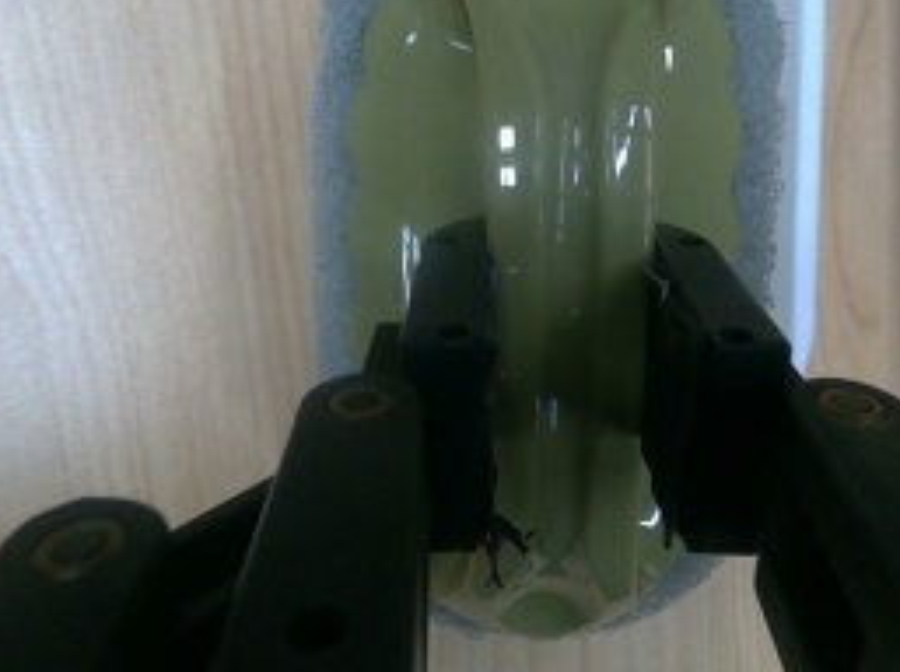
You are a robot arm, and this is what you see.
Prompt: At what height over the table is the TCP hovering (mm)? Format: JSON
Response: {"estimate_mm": 73}

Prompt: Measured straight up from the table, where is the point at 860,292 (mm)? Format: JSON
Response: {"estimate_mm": 0}

